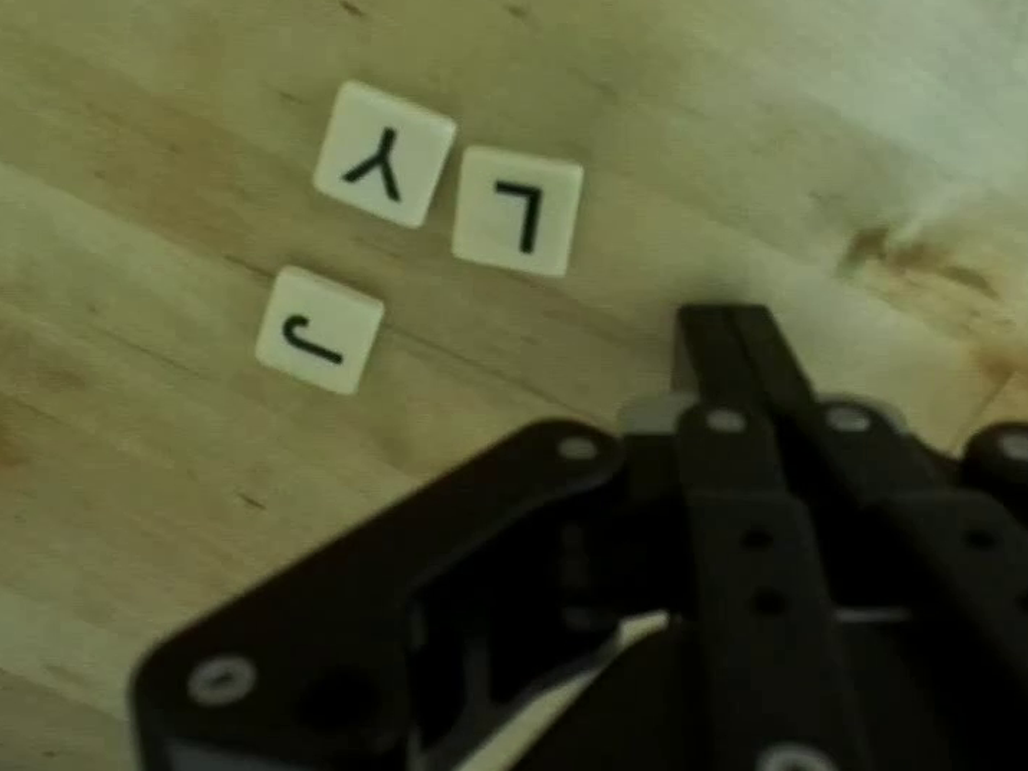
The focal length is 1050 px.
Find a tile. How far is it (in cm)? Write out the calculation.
Position in the image: (388, 137)
Edge pixels: (327, 132), (441, 177)
Apparent span = √((441 - 327)² + (177 - 132)²) = 123 px
Real span ≈ 1.9 cm
Depth = focal length · real span / apparent span = 1050 · 1.9 / 123 = 16.2 cm
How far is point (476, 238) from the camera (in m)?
0.169
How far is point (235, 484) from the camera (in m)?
0.201
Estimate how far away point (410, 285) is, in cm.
17.8
